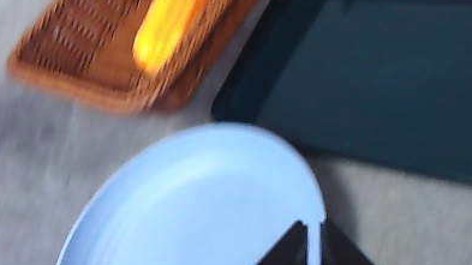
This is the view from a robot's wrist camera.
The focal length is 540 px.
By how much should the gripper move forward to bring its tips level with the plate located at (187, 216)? Something like 0.235 meters.
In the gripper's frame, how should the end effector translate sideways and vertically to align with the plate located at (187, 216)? In the gripper's own frame, pointing the fingers straight at the plate located at (187, 216) calls for a shift of 0.090 meters left and 0.146 meters down.
